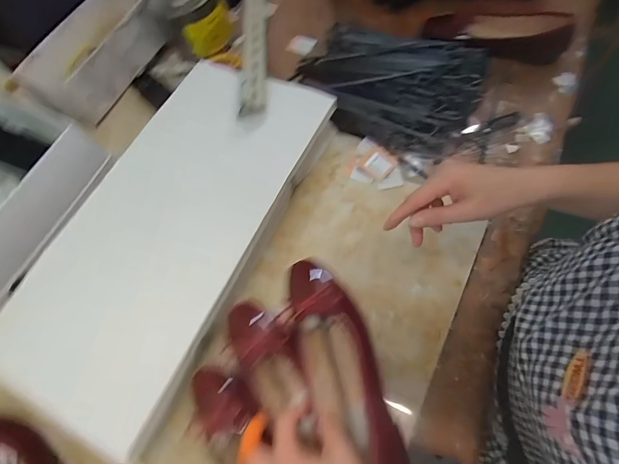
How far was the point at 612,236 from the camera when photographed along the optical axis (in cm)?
28.7

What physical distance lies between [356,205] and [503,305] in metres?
0.25

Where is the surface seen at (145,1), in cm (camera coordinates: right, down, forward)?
(-29.5, -41.6, 64.0)

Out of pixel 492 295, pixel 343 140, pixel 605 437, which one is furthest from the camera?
pixel 343 140

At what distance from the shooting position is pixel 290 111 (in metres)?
0.54

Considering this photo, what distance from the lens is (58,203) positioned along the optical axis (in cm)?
59.0

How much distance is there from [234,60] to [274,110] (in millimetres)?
229

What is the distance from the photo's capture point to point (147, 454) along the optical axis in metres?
0.47

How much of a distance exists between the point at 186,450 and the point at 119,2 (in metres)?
0.76

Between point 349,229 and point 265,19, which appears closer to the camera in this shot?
point 349,229

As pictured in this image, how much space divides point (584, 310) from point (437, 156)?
1.093 feet

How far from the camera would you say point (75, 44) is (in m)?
0.68

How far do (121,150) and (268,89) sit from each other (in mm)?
371

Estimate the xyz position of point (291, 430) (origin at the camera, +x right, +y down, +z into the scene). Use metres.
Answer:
(-0.017, 0.186, 0.327)

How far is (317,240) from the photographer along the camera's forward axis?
1.738 ft

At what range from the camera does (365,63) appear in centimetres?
64.0

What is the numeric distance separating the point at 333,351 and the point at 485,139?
0.43m

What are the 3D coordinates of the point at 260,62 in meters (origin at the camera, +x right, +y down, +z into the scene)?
(-0.076, -0.265, 0.550)

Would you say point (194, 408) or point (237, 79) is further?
point (237, 79)

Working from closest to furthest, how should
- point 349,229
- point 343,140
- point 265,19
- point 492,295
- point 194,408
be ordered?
1. point 194,408
2. point 492,295
3. point 349,229
4. point 343,140
5. point 265,19

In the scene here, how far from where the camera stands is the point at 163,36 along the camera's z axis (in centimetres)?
69.7

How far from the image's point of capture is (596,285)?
27.3 centimetres
